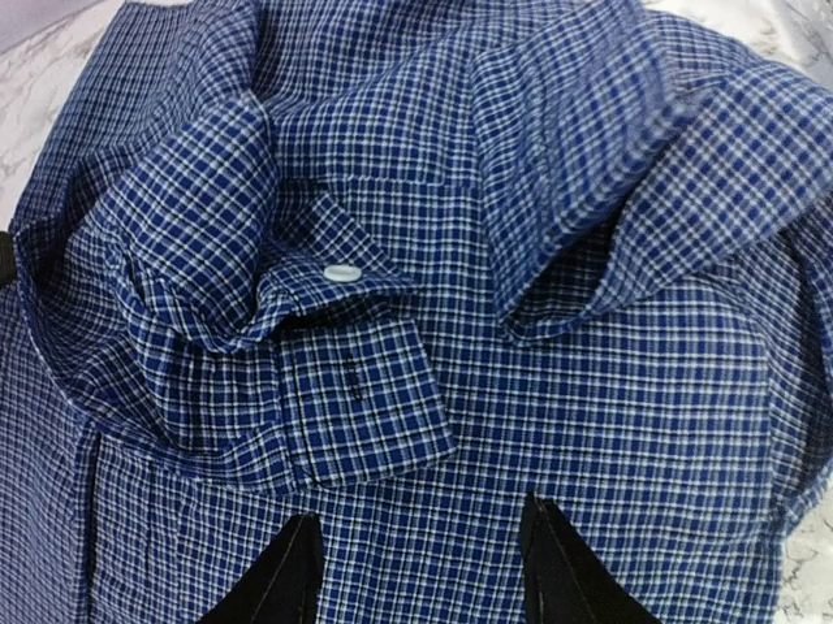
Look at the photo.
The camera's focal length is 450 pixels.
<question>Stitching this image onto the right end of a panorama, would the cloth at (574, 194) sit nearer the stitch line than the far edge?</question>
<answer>no</answer>
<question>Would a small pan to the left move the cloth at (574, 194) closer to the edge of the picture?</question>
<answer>yes</answer>
